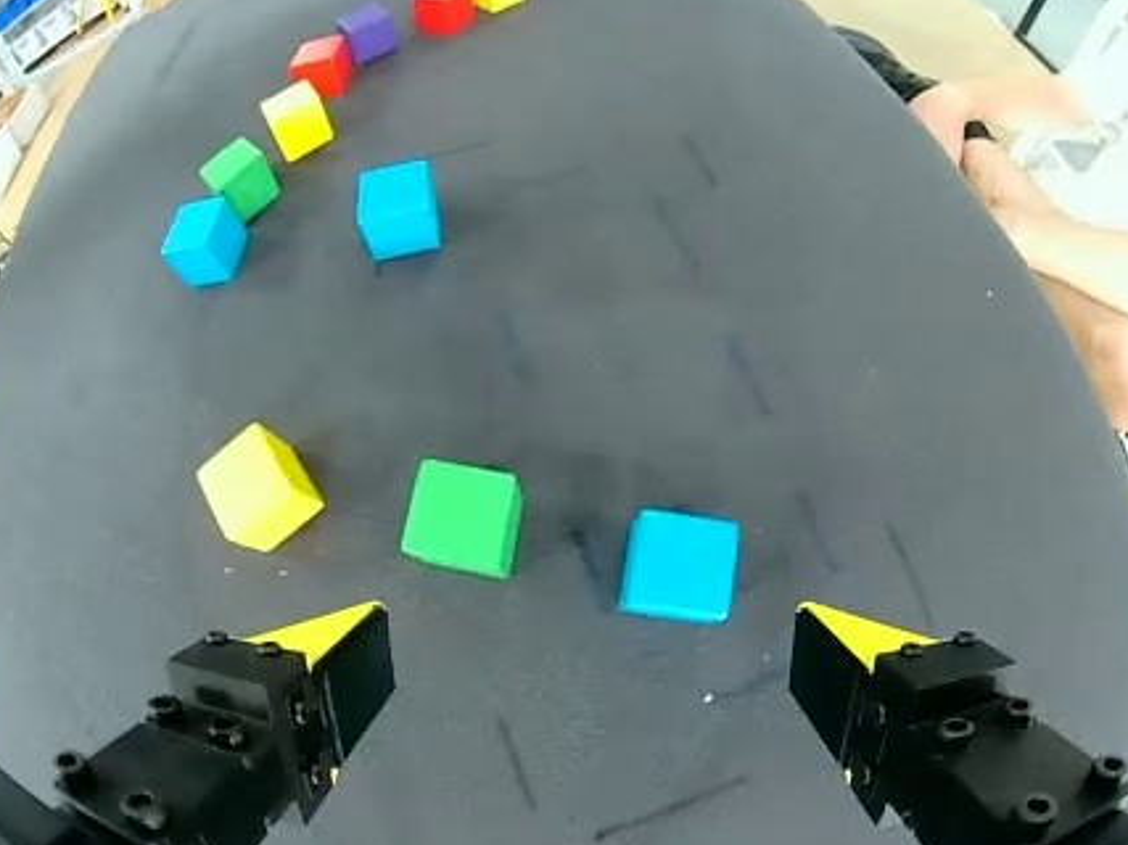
The width across the blue cube at [677, 566] works out to 3 cm.
From where the picture was taken, the blue cube at [677, 566] is about 16 cm away.
